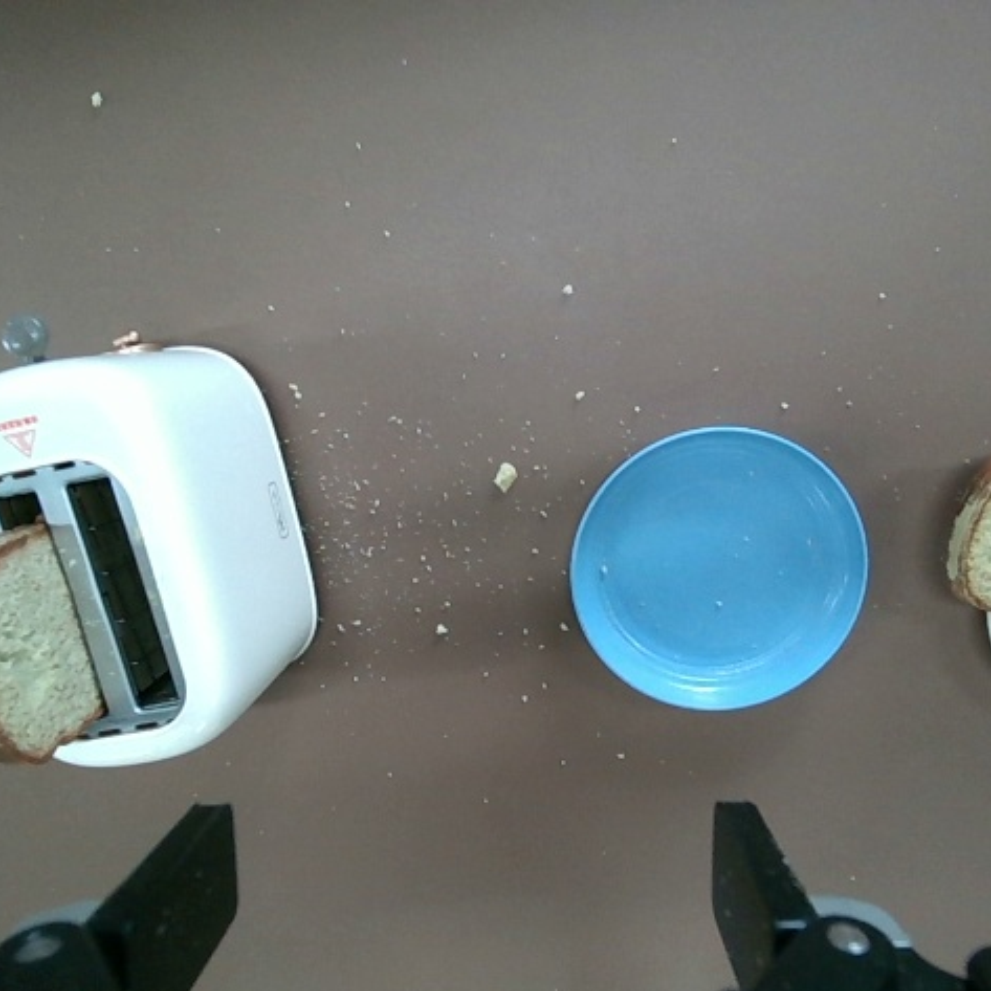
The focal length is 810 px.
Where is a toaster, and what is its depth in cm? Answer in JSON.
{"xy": [141, 449], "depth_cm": 40.7}
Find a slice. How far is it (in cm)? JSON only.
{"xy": [7, 654], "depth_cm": 38.1}
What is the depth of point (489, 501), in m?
0.564
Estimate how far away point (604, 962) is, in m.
0.639
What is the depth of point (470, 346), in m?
0.542
